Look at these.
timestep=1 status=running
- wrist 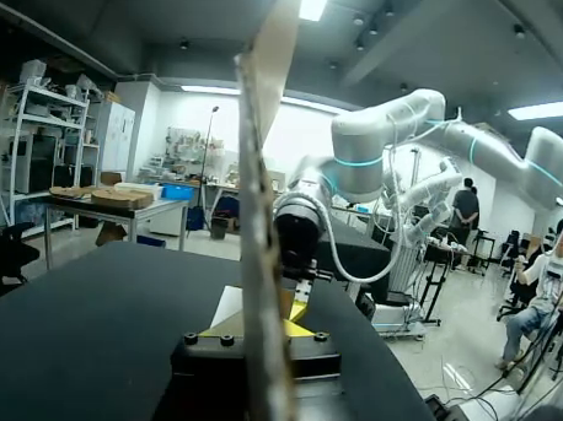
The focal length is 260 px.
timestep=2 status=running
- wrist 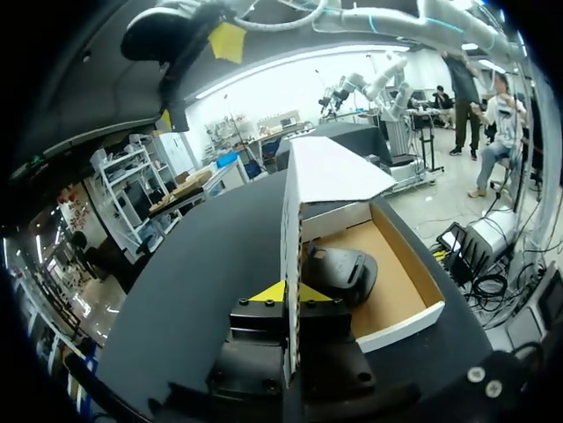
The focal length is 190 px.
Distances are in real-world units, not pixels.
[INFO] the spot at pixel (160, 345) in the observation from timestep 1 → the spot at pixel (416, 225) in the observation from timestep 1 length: 187 cm
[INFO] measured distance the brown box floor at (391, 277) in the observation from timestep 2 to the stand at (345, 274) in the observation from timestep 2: 6 cm
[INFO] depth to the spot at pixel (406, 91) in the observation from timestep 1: 436 cm
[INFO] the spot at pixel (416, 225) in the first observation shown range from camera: 176 cm
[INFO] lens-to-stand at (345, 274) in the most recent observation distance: 21 cm
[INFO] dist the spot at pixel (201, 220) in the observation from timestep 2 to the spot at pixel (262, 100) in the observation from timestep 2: 441 cm
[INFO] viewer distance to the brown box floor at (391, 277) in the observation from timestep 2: 19 cm
